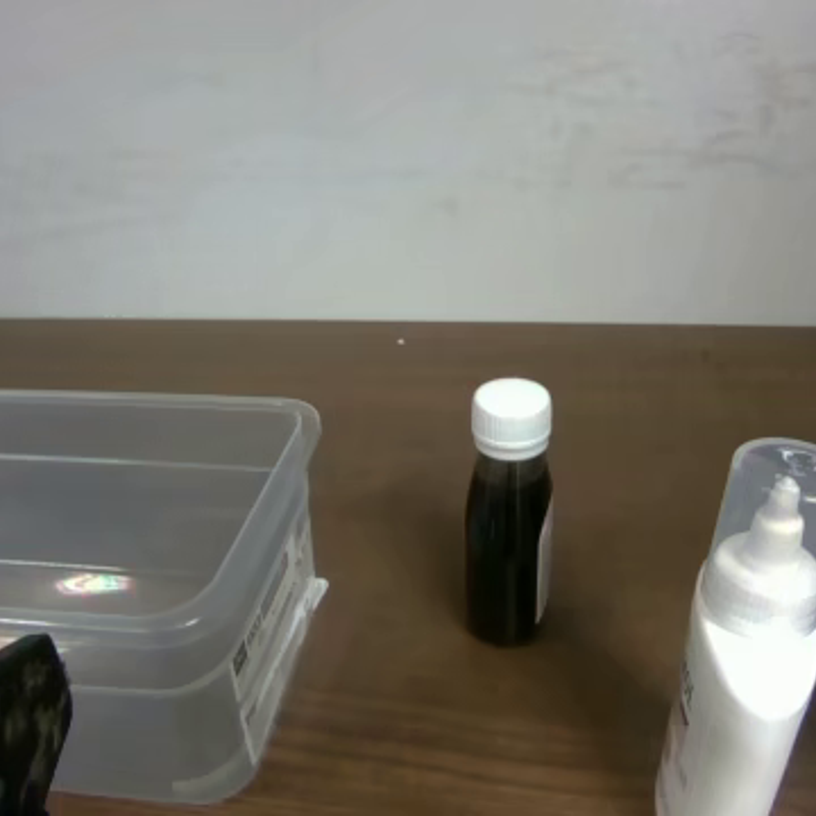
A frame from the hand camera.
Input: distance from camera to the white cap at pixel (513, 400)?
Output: Along the camera's viewing axis, the white cap at pixel (513, 400) is 27.7 cm out.
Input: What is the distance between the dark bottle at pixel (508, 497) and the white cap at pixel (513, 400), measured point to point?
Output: The actual distance between the dark bottle at pixel (508, 497) and the white cap at pixel (513, 400) is close to 3.8 cm.
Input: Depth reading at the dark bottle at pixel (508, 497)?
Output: The dark bottle at pixel (508, 497) lies at roughly 28.4 cm from the camera.
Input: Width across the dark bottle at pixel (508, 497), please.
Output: The real width of the dark bottle at pixel (508, 497) is roughly 3.3 cm.
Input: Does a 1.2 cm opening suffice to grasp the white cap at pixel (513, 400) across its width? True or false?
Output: False.
